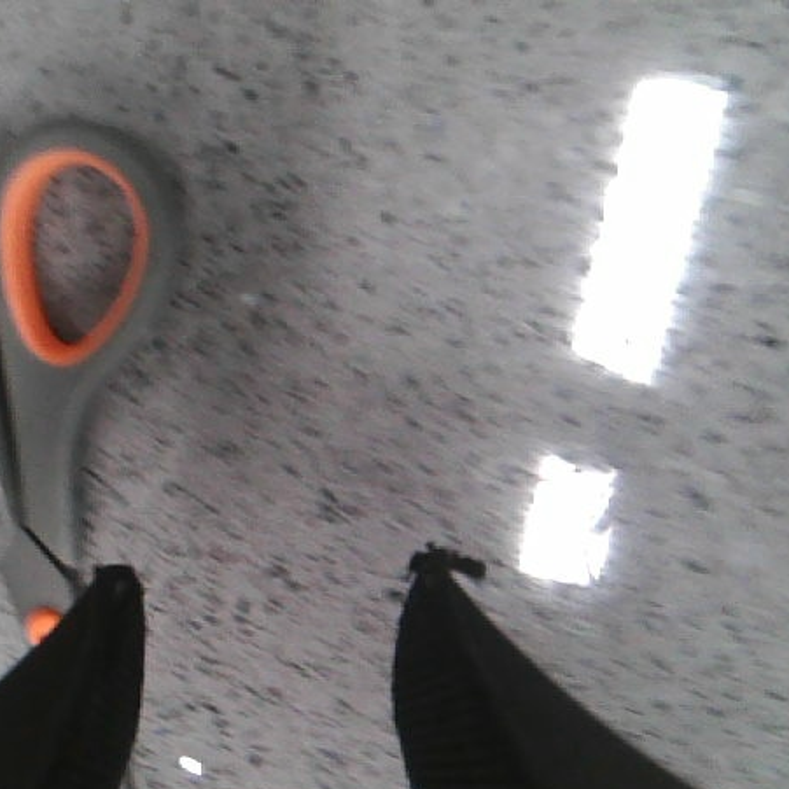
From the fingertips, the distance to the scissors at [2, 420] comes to 9 centimeters.
